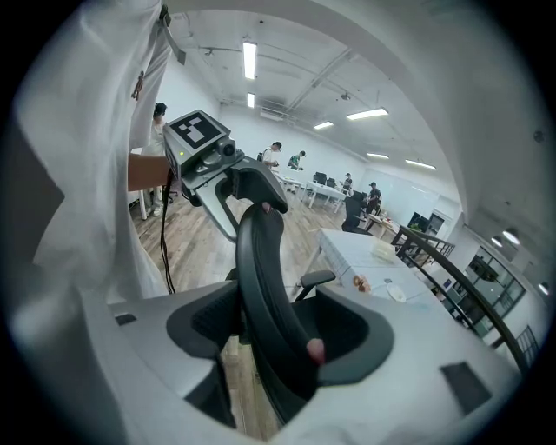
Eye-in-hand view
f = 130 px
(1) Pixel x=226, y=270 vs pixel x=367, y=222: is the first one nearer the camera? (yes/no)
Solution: yes
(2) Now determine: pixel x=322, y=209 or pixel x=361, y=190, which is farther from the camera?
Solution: I'd go with pixel x=361, y=190.
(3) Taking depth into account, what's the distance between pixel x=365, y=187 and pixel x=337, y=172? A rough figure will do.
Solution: approx 166 centimeters
